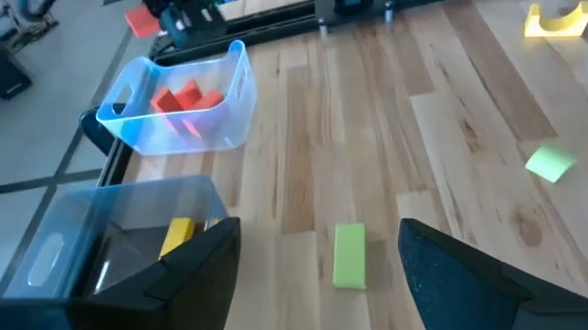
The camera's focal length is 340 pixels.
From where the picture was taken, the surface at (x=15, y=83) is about 2.803 m away.
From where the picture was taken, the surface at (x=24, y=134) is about 2.355 m away.
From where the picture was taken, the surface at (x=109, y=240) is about 0.413 m away.
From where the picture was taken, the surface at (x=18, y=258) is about 1.641 m away.
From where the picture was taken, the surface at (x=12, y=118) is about 2.536 m away.
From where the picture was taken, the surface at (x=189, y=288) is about 0.063 m away.
